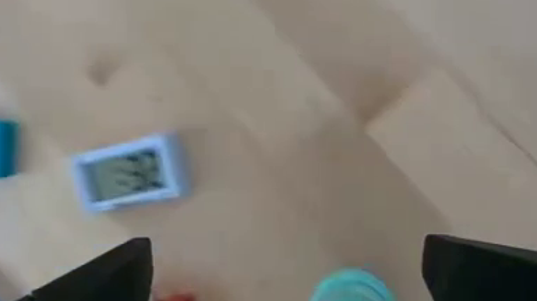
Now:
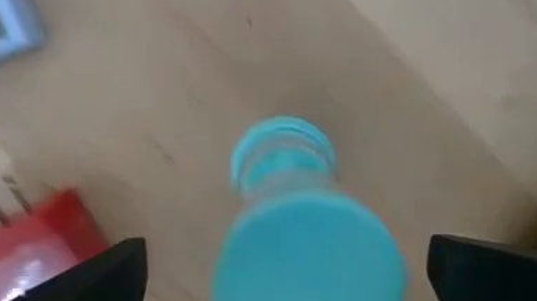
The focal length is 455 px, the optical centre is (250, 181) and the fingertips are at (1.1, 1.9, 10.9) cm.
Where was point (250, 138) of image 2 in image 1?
[327, 283]
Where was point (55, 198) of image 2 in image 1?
out of view
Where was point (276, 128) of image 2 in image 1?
[347, 281]
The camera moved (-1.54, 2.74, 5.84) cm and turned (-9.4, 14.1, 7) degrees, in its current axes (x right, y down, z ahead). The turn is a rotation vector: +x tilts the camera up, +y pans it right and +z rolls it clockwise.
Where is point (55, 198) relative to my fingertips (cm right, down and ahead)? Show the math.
Same point in image 1: out of view, so can't triangulate
Depth ≈ 19.1 cm
Right of the camera = (x − centre x) × depth / focal length = (55 − 250) × 19.1 / 455 = -8.2 cm
Down from the camera = (y − centre y) × depth / focal length = (198 − 181) × 19.1 / 455 = 0.7 cm
From the fingertips = (right, down, depth) − fingertips = (-8.2, 0.7, 19.1) − (1.1, 1.9, 10.9) = (-9.3, -1.2, 8.2) cm
Would the fingertips close on that exact spot? no
